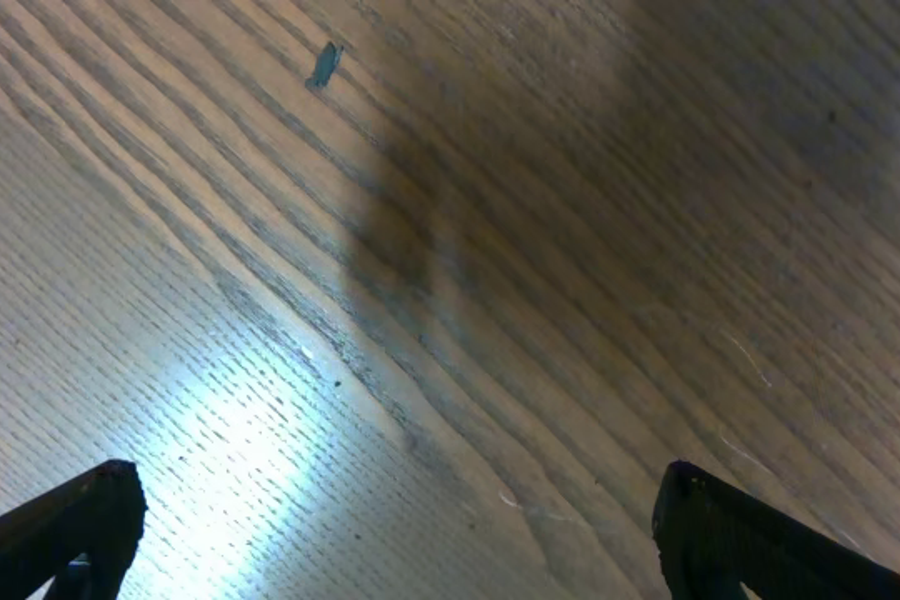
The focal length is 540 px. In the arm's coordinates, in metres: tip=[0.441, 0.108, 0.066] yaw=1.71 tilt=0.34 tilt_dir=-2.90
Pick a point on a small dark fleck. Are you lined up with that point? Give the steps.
Small dark fleck: pixel (330, 52)
Going straight down, the gripper lands at: (395, 375)
Offset right in the image ~ -0.020 m
Offset up in the image ~ 0.100 m
Image right, in the arm's axes = (cos(yaw), sin(yaw)) = (cos(1.71), sin(1.71)) = (-0.139, 0.990)
Image up, in the arm's axes = (-sin(yaw), cos(yaw)) = (-0.990, -0.139)
Move = offset right * image right + offset up * image up = -0.020 * (-0.139, 0.990) + 0.100 * (-0.990, -0.139) = (-0.096, -0.034) m
Target = tip + move = (0.441, 0.108) + (-0.096, -0.034) = (0.345, 0.074) m
Length of the move = sqrt((-0.096)**2 + (-0.034)**2) = 0.102 m
Lined up (within 0.02 m)? 0.102 >= 0.02, so no
